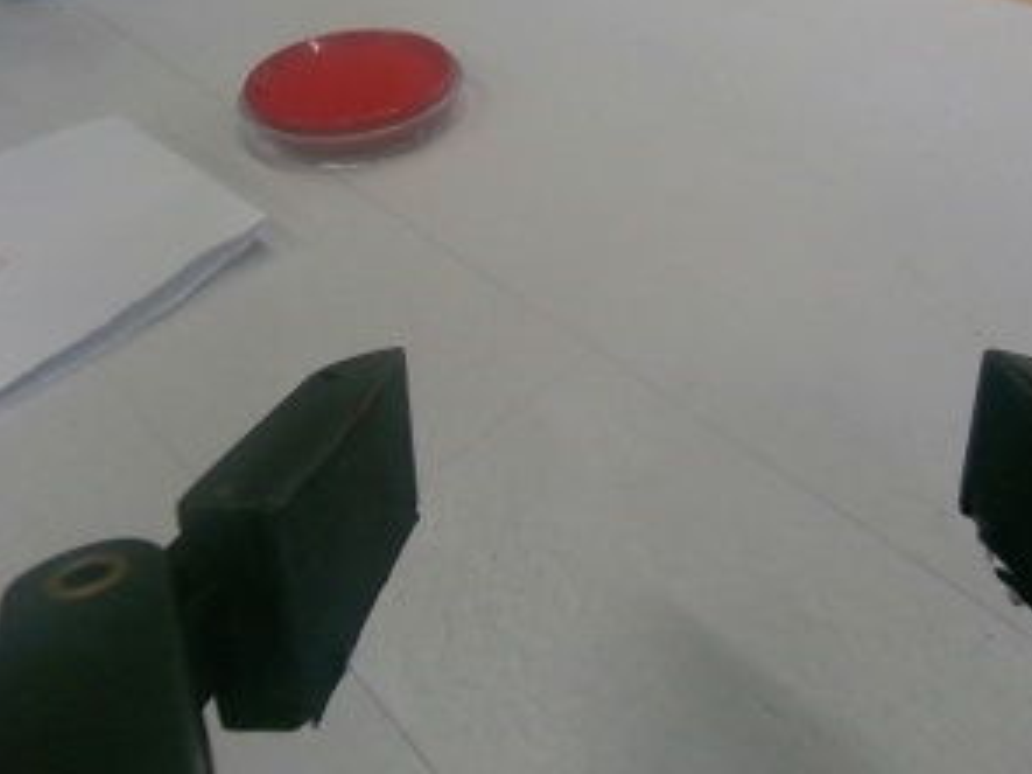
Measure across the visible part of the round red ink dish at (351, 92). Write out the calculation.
Physical span ≈ 7.5 cm
Edges: (243, 96), (456, 96)
Span in the image = 456 - 243 = 213 px
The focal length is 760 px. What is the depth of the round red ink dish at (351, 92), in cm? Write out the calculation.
Depth = focal length · physical span / span in the image = 760 · 7.5 / 213 = 26.8 cm
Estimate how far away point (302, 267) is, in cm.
22.5
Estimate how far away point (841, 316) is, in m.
0.209
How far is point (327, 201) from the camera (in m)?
0.249
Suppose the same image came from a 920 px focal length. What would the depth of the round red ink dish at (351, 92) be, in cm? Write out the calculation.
Depth = focal length · physical span / span in the image = 920 · 7.5 / 213 = 32.4 cm
